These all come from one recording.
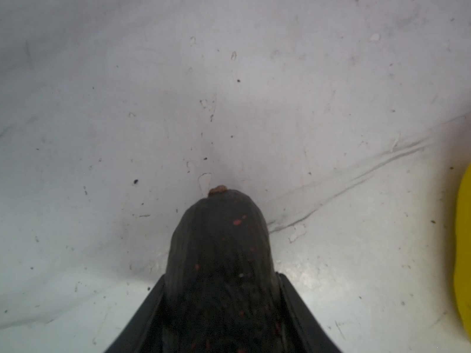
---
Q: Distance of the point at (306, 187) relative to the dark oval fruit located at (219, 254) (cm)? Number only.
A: 6.1
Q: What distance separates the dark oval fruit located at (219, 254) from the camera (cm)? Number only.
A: 6.7
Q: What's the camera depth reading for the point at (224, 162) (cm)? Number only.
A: 10.3
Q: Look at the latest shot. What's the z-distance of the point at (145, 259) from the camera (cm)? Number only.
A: 10.8
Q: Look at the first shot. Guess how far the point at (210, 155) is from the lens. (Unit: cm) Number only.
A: 10.2
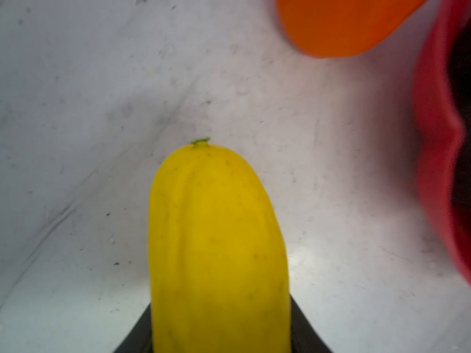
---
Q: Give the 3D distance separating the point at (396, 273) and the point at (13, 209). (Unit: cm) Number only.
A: 24.8
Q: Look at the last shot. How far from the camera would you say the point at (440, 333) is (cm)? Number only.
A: 15.8
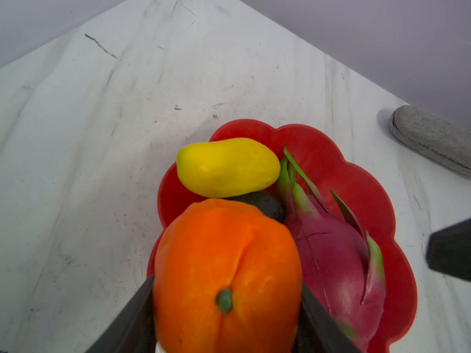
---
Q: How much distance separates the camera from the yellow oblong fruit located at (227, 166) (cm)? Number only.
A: 17.5
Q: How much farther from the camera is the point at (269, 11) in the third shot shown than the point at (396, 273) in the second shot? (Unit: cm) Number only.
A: 31.4
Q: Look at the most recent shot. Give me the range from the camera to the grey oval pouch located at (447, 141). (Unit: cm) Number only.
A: 29.9
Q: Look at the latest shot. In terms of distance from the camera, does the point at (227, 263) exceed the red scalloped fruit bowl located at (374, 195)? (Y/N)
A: N
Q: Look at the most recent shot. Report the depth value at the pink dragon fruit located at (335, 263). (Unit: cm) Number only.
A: 15.5
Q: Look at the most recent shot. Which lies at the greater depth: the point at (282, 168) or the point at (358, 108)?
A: point at (358, 108)
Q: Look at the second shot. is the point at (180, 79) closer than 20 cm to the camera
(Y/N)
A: Y
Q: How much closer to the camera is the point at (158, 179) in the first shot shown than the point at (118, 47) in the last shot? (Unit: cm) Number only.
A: 20.6
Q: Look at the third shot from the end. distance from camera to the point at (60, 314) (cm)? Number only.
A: 11.0
